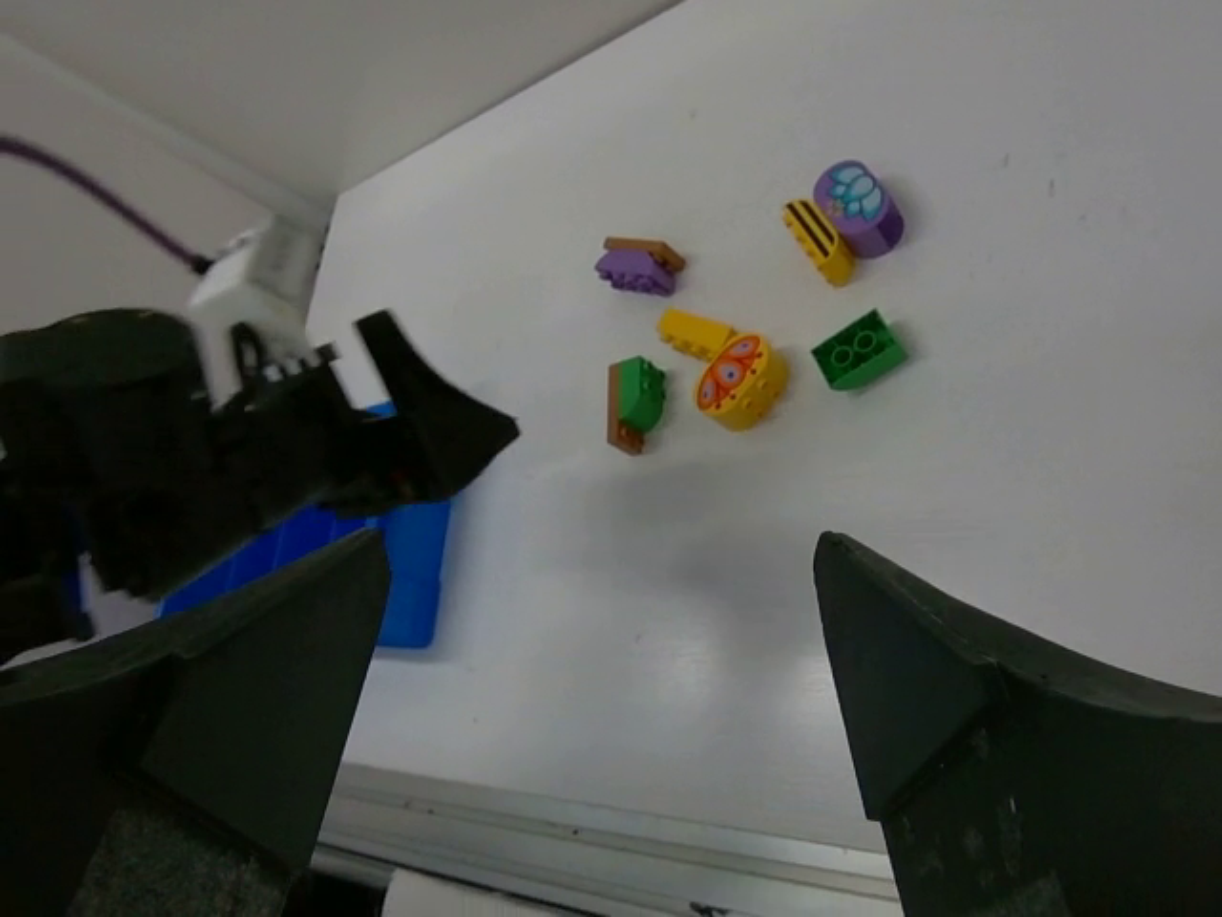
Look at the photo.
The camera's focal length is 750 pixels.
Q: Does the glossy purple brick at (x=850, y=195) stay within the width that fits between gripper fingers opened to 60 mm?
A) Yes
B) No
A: A
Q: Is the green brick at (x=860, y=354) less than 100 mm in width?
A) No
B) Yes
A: B
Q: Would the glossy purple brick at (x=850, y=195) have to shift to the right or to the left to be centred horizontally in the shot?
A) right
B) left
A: B
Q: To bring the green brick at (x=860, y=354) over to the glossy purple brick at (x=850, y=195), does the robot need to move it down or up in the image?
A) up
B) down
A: A
